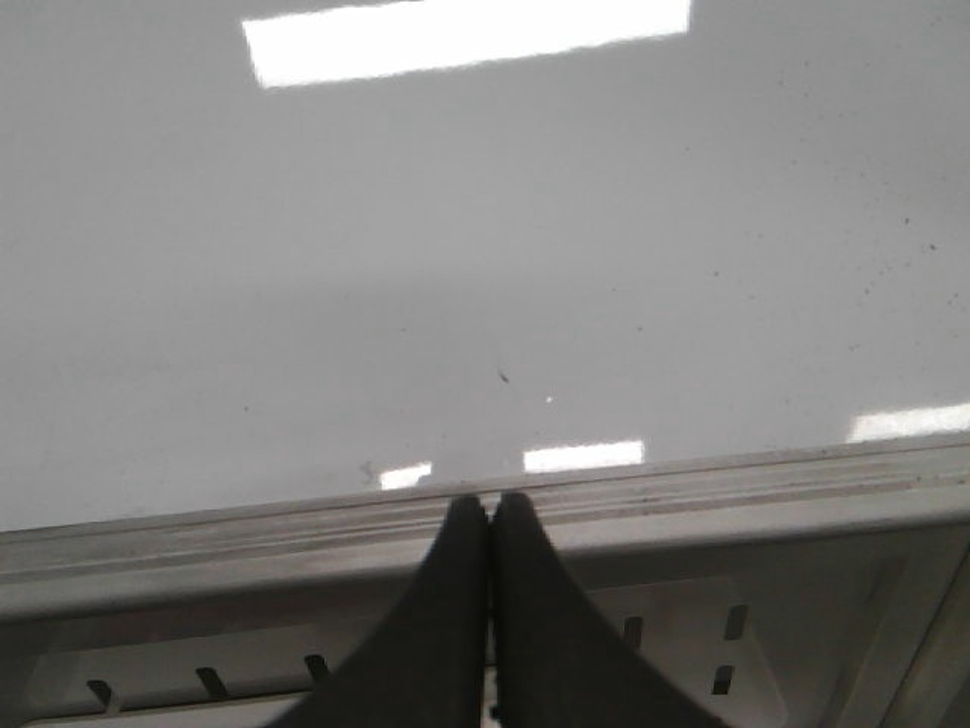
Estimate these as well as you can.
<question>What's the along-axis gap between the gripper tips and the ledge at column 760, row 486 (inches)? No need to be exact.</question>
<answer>2</answer>
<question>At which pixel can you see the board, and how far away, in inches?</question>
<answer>column 500, row 373, 8 inches</answer>
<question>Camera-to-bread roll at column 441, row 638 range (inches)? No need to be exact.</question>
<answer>can't see any bread roll</answer>
